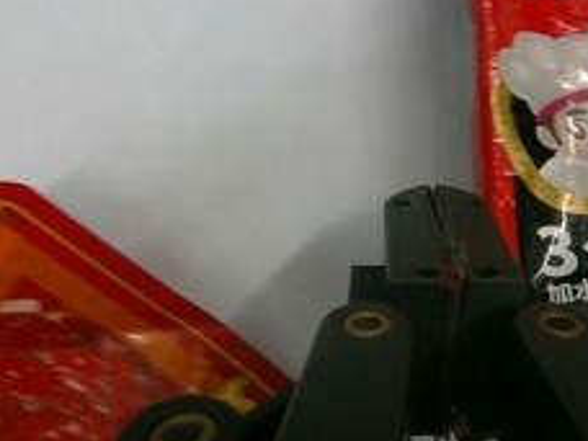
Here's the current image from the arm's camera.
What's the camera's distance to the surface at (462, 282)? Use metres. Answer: 0.072 m
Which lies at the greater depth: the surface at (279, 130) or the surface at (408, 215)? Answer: the surface at (279, 130)
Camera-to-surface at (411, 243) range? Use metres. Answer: 0.083 m
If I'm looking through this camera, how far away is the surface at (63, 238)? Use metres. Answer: 0.105 m
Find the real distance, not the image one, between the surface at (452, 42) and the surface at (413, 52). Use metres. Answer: 0.011 m
